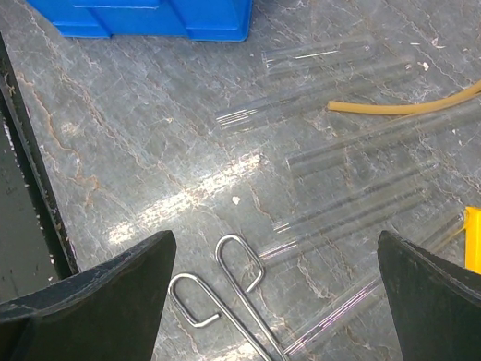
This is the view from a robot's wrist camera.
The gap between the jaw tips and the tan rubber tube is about twenty-two centimetres.
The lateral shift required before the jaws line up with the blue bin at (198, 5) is six centimetres left.
